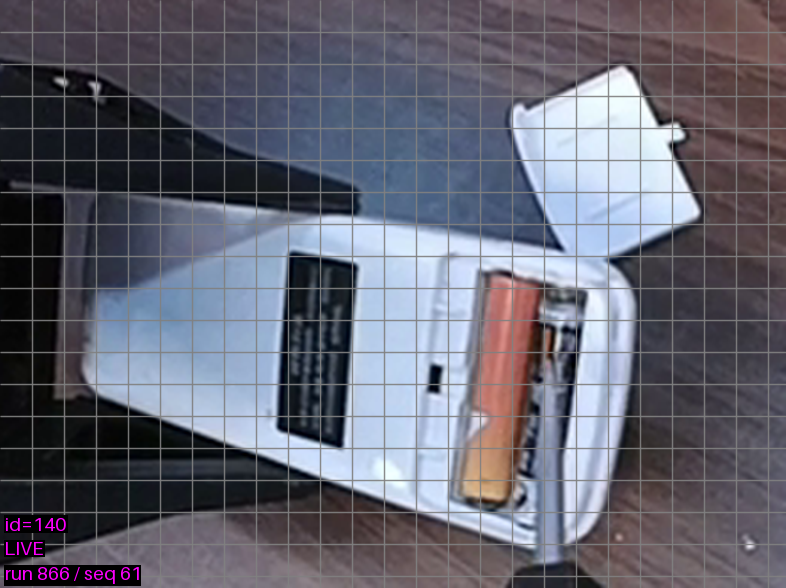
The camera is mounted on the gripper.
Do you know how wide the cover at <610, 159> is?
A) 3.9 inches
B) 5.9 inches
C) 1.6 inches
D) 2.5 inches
C
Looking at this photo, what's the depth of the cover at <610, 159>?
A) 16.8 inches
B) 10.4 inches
B
